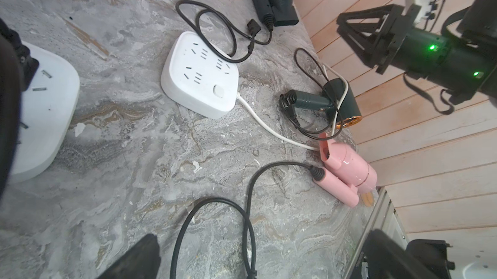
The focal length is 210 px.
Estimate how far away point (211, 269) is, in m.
0.227
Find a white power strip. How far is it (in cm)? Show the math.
Position in the image: (200, 79)
Endpoints: (168, 56), (235, 100)
Apparent span = √((235 - 168)² + (100 - 56)²) = 80 px
Physical span ≈ 9.7 cm
Depth = focal length · physical span / apparent span = 210 · 9.7 / 80 = 25.5 cm
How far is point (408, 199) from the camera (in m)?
0.643
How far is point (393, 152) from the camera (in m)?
0.644
